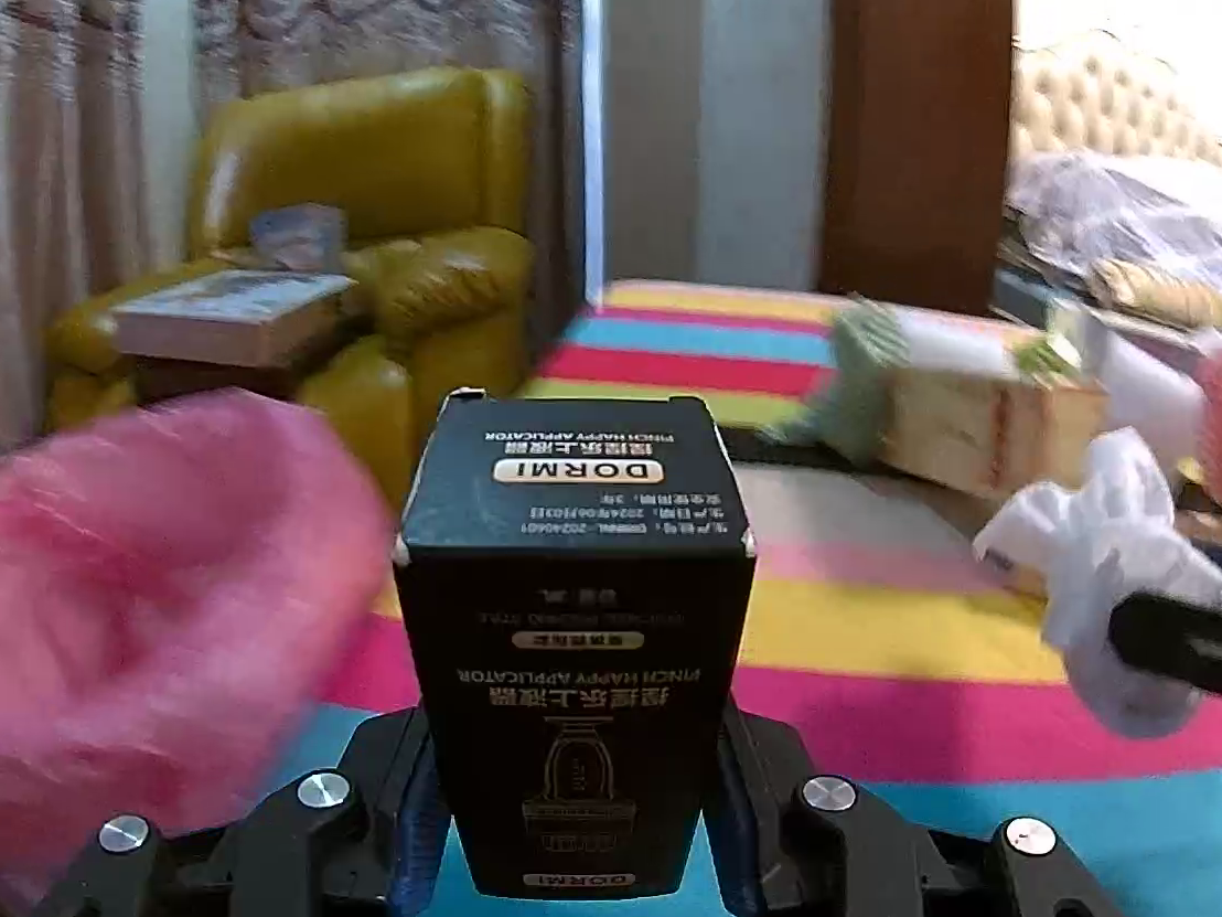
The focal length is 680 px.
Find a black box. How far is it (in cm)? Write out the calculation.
Position in the image: (579, 641)
Endpoints: (410, 642), (736, 650)
Size in pixels = √((736 - 410)² + (650 - 642)²) = 326 px
Physical size ≈ 3.7 cm
Depth = focal length · physical size / size in pixels = 680 · 3.7 / 326 = 7.7 cm
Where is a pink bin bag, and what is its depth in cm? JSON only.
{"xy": [105, 608], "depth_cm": 31.2}
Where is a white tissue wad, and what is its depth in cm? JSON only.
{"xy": [1108, 575], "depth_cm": 12.3}
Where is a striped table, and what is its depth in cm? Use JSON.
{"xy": [910, 707], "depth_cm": 18.9}
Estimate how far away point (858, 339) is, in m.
0.296
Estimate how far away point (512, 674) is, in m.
0.077
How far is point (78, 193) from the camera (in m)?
1.036
